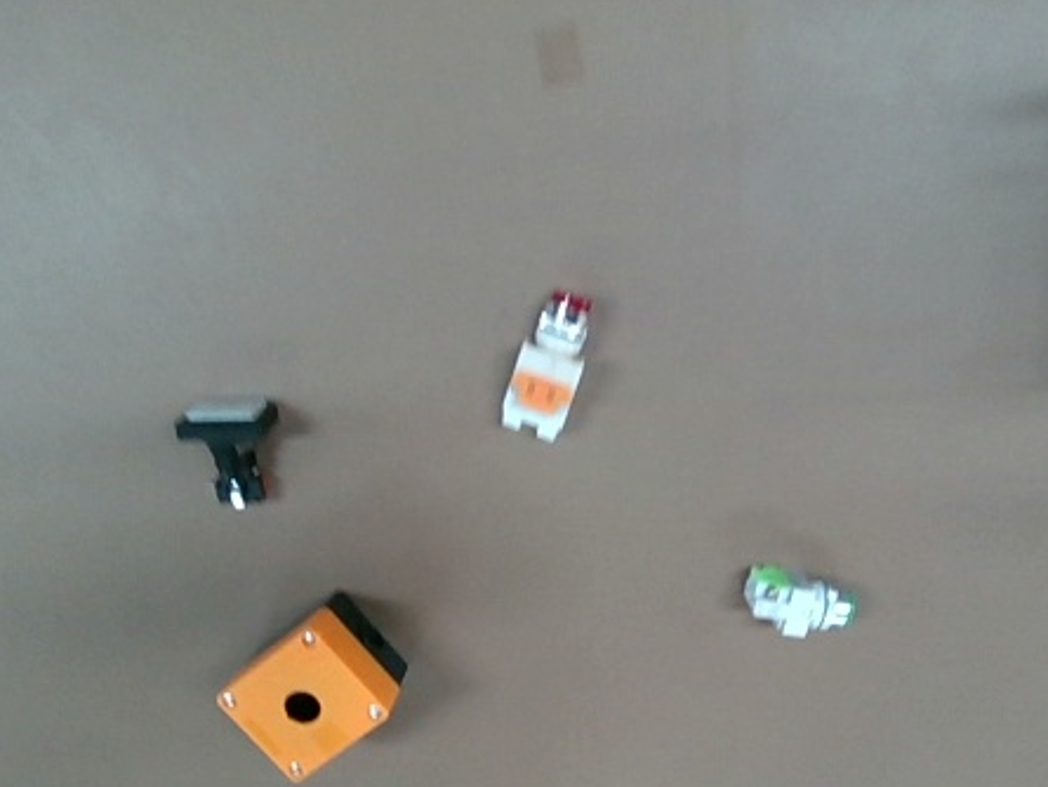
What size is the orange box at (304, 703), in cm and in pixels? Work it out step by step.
Physical span ≈ 9.6 cm
Edges: (257, 744), (383, 637)
Span in pixels = sqrt((383 - 257)^2 + (744 - 637)^2) = 165 px
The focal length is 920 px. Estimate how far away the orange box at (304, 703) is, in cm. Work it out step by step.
Depth = focal length * physical span / span in pixels = 920 * 9.6 / 165 = 53.5 cm
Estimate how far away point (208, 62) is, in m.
0.500
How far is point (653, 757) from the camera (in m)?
0.612
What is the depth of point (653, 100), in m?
0.504
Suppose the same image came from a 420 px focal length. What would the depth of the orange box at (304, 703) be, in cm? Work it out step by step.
Depth = focal length * physical span / span in pixels = 420 * 9.6 / 165 = 24.4 cm
